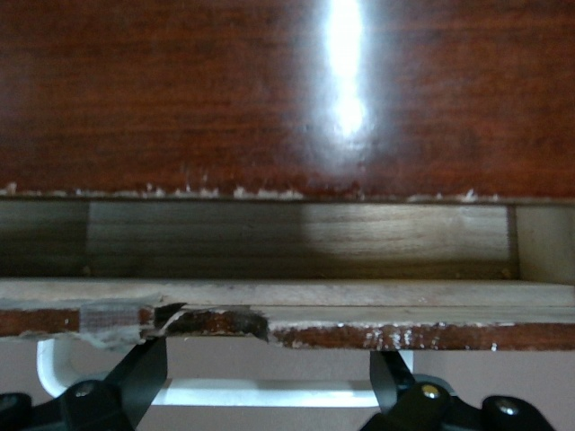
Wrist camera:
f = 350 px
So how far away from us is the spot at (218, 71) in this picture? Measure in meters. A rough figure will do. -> About 0.11 meters
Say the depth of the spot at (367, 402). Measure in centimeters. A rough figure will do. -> About 19 centimeters
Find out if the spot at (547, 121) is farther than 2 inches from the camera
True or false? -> True
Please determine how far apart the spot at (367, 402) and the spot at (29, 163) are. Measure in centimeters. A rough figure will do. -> About 19 centimeters
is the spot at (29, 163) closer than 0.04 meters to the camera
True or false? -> False
